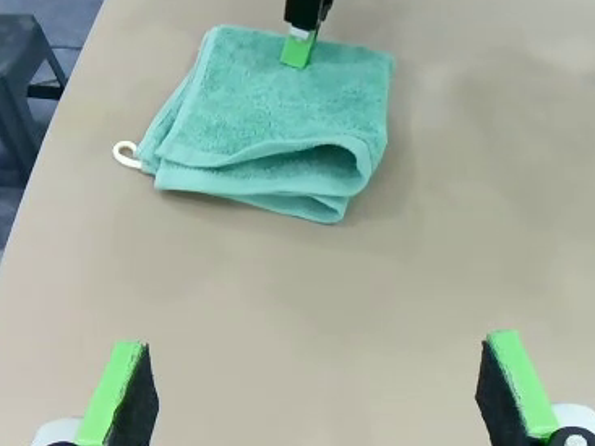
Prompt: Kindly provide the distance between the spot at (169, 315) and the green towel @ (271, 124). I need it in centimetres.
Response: 17.1 centimetres.

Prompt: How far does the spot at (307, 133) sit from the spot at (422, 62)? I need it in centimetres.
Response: 16.6 centimetres.

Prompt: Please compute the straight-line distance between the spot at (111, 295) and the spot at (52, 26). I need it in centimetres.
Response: 191.9 centimetres.

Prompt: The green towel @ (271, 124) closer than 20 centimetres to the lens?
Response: No.

